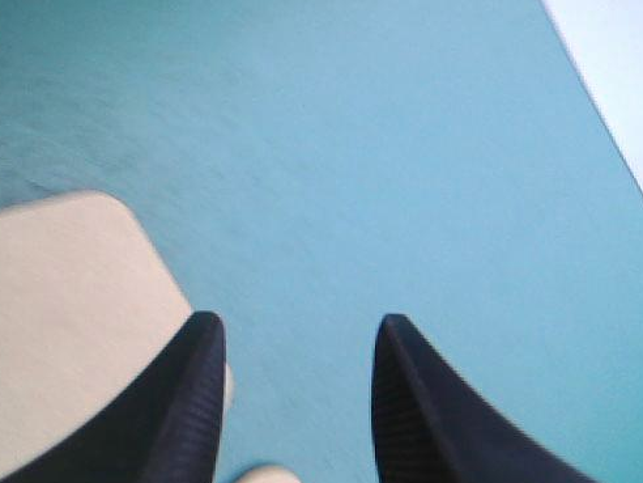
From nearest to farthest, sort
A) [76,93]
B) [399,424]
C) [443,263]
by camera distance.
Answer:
[399,424] → [76,93] → [443,263]

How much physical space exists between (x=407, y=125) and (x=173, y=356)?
280 millimetres

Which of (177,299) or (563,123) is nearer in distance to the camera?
(177,299)

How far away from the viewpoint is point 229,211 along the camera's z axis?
0.306m

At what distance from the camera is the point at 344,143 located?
33.7cm

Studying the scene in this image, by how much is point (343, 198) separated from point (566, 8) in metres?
0.214

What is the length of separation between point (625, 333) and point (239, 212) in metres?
0.288

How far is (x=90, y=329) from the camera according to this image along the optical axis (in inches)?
10.67

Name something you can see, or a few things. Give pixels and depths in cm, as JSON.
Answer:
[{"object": "teal-green cover", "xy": [333, 101], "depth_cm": 33.3}]

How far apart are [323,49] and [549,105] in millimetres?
166

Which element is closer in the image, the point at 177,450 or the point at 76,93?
the point at 177,450

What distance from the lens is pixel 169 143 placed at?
0.290 m

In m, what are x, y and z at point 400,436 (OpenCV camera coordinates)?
(0.012, 0.029, 0.101)

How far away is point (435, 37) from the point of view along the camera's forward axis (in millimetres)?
367

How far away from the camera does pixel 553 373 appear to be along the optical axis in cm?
41.6

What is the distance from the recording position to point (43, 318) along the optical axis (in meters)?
0.261

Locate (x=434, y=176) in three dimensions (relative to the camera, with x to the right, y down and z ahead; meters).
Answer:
(0.064, -0.037, 0.368)

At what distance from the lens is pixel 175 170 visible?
0.292 meters
